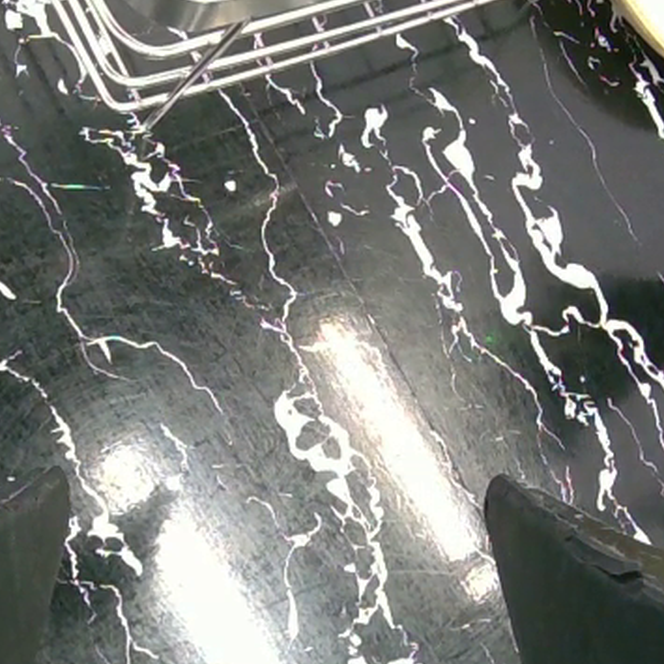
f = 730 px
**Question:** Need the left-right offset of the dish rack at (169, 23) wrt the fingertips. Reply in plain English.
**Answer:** 3.0cm to the left, roughly.

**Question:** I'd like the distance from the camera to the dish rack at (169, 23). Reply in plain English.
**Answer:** About 19.2cm from the camera.

